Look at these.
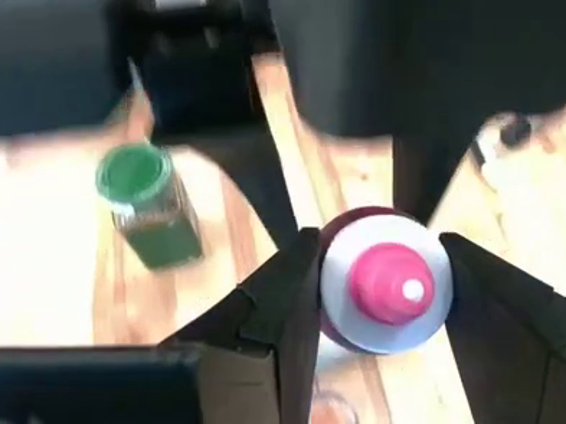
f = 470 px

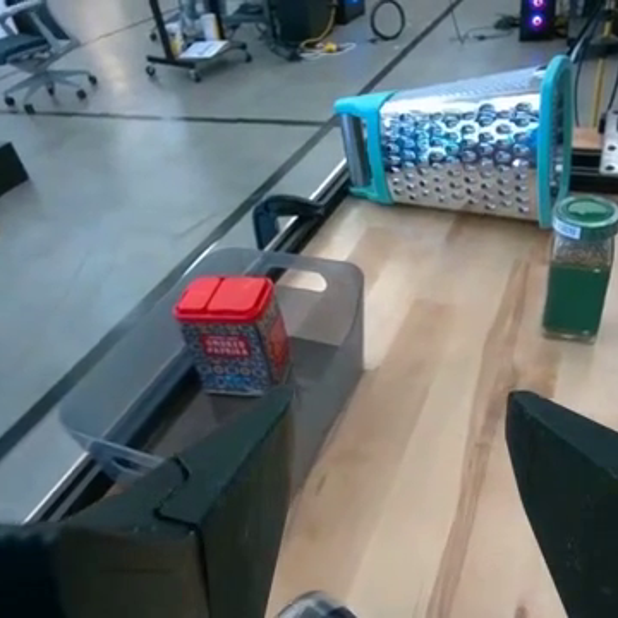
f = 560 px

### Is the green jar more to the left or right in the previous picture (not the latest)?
left

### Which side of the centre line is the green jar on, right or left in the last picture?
right

